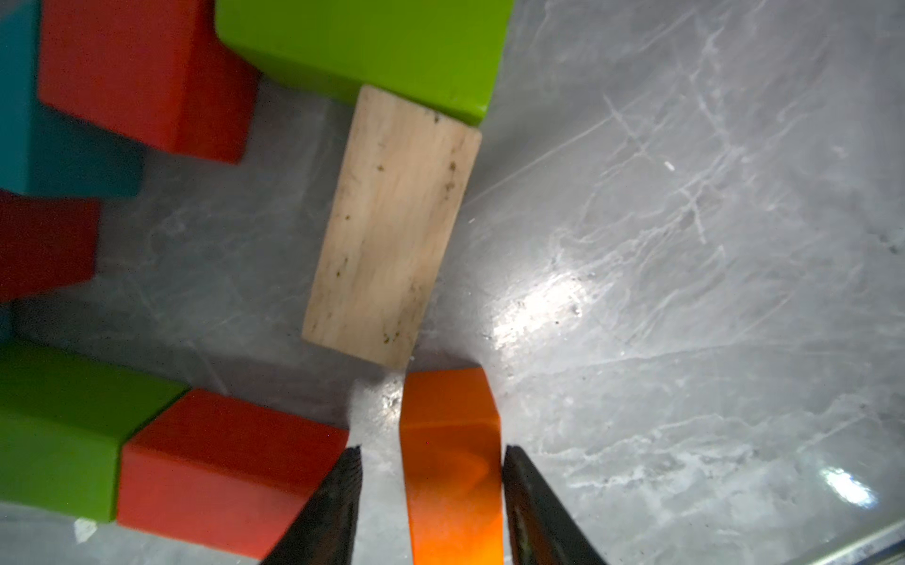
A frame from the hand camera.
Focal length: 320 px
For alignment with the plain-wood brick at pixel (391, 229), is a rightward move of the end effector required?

No

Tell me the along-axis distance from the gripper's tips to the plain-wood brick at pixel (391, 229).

Around 1.1 cm to go.

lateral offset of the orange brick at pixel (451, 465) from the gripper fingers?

Estimate: 0.2 cm right.

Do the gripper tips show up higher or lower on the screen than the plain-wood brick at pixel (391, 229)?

The gripper tips are lower in the 2D image.

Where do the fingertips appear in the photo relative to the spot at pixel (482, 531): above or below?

The fingertips appear above the spot at pixel (482, 531) in the photo.

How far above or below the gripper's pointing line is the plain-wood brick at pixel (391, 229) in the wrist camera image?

Go 6.4 cm up.

